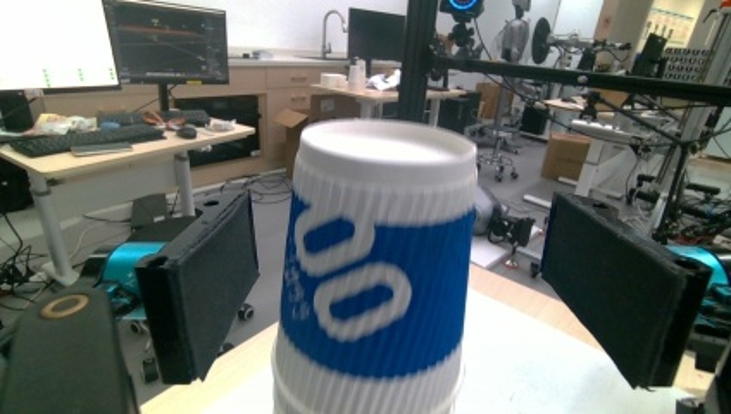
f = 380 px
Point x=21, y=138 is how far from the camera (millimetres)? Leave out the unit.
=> 1221
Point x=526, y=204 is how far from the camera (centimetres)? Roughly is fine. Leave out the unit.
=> 276
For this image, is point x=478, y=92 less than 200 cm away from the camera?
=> No
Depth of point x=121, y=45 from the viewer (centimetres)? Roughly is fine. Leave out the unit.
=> 147
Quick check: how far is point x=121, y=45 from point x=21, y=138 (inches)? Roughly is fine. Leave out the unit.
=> 20
